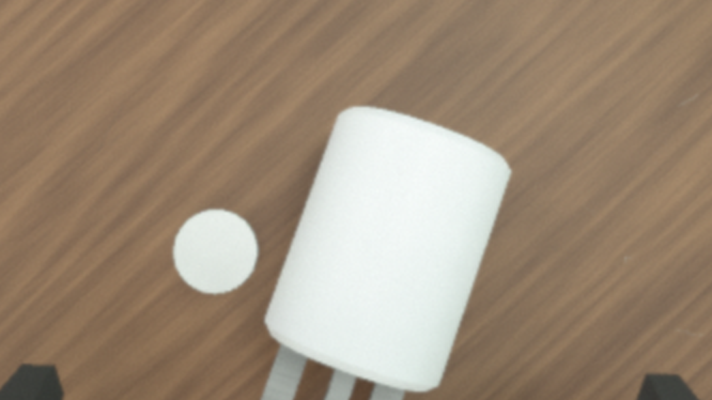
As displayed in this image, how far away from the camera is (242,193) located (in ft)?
0.582

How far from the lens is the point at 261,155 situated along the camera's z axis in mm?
178

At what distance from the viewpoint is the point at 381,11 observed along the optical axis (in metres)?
0.180

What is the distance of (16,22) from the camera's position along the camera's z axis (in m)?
0.179

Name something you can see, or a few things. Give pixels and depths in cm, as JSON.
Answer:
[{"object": "charger", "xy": [381, 268], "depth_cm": 13.5}, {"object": "coin", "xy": [217, 251], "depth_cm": 17.5}]

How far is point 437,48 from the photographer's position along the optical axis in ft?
0.590

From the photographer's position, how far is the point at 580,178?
0.179 m

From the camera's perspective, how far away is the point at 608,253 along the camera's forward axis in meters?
0.178

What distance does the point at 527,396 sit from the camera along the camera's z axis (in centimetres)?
17.6
